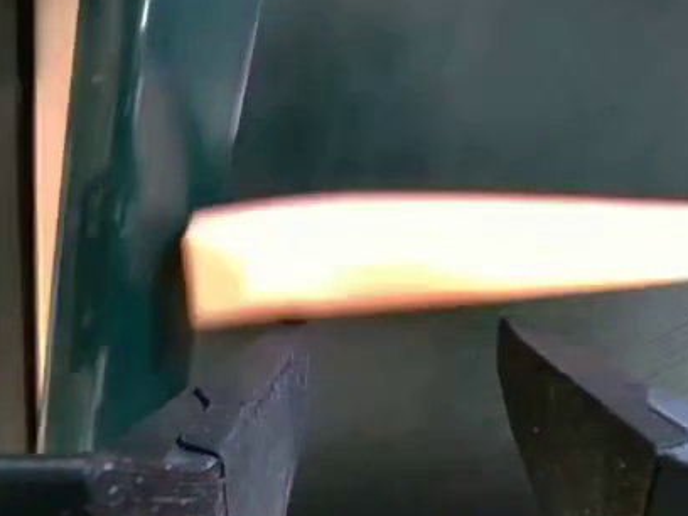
How far is point <650, 191> from where the picture was taken in millimetres? around 112mm
Let me know whether point <570, 91> is farther from the camera than 300mm. Return a boolean. false
Which is further off, point <240, 420> or point <461, 233>? point <461, 233>
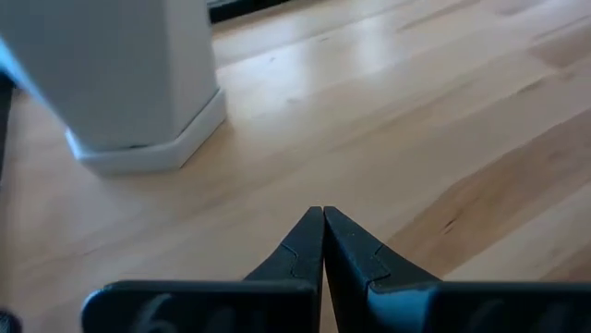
How far is point <102, 181> from where the picture was taken in millimetres? around 232mm
Let me know whether point <153, 211> is farther from the camera than 400mm. Return a boolean. false
Which is further off, point <210, 185> or point <435, 239>? point <210, 185>
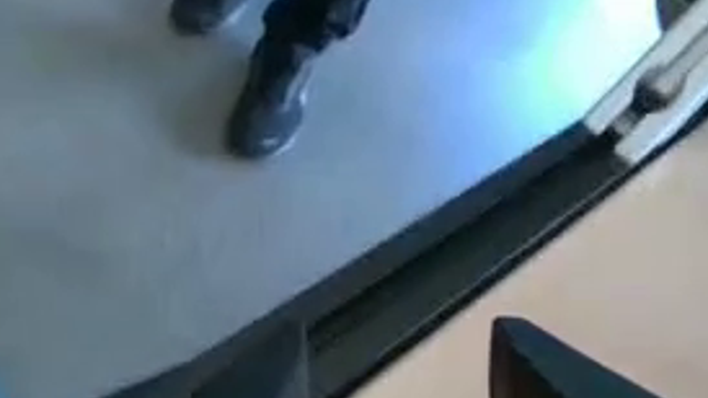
How far is point <138, 241> from where the picture was taken in millimetres? around 1071mm
Let me know whether point <290, 218> is farther from the camera than 2000mm. Return a boolean. false
Which is further off, point <189, 83> or point <704, 368>? point <189, 83>
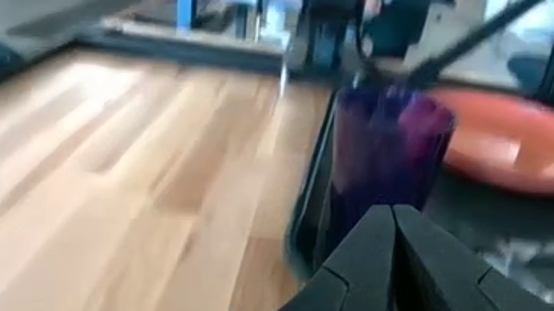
How far is point <519, 213> from where the picture was taken in millimetres? around 450mm
Let me know whether point <269, 182> is farther from the camera than 200mm. Return a boolean. true
Which is further off, point <427, 298> or point <492, 117>? point <492, 117>
